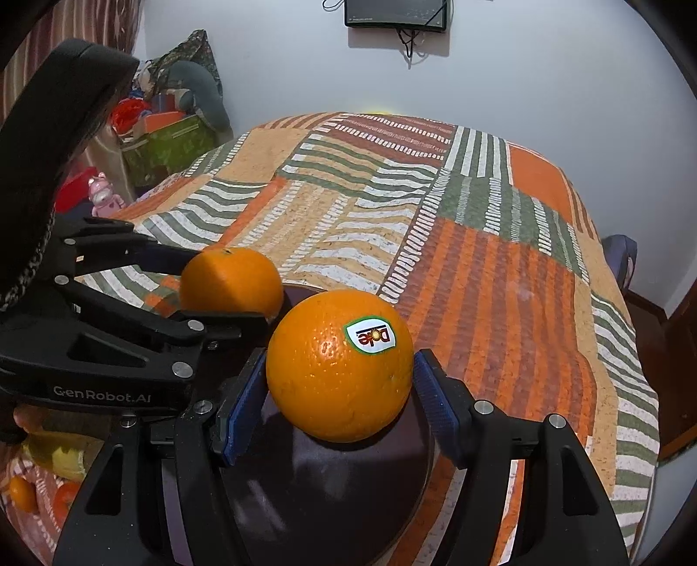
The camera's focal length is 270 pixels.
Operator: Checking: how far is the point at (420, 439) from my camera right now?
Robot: 10.6cm
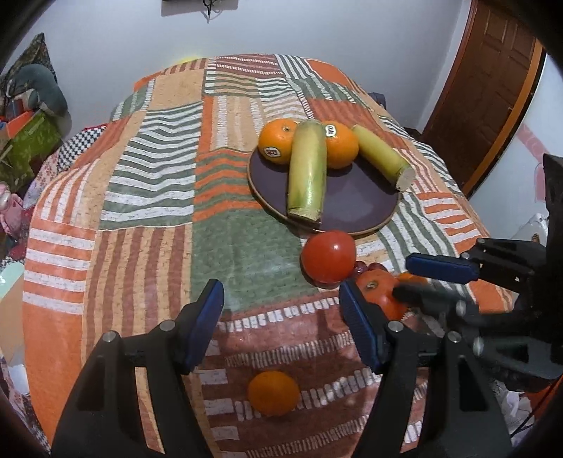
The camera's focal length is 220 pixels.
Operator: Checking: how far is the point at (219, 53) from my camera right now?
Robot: 89.3cm
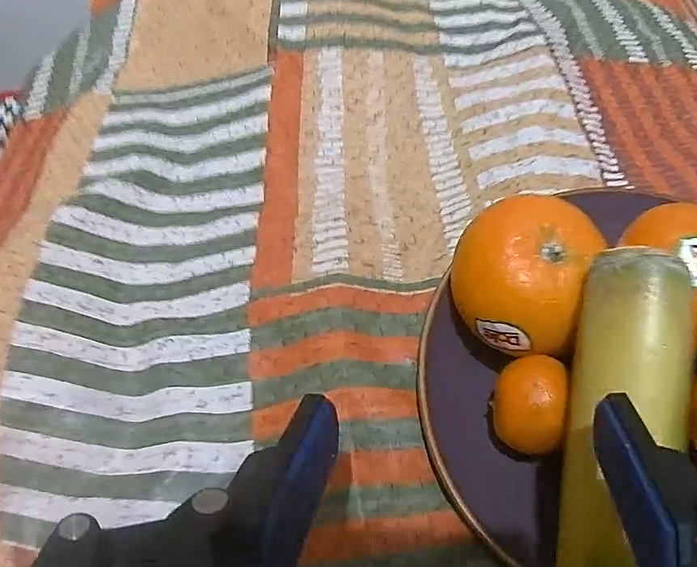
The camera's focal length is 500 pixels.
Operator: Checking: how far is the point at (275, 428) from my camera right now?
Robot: 18.7cm
